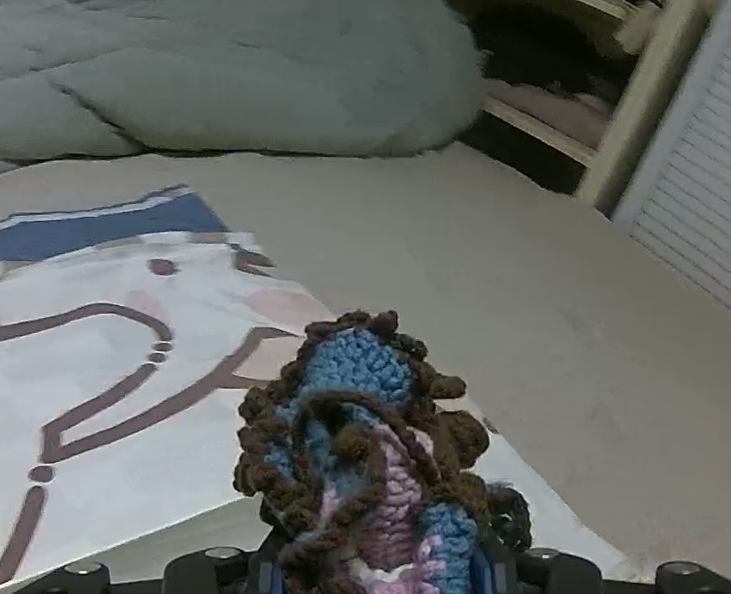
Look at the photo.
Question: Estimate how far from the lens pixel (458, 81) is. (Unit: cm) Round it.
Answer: 106 centimetres

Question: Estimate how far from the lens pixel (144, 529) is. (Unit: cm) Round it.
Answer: 30 centimetres

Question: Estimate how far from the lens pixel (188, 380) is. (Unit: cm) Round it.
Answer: 40 centimetres

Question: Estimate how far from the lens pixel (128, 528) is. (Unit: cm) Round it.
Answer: 29 centimetres

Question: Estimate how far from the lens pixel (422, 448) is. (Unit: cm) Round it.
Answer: 12 centimetres

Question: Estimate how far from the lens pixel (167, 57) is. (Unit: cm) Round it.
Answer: 71 centimetres

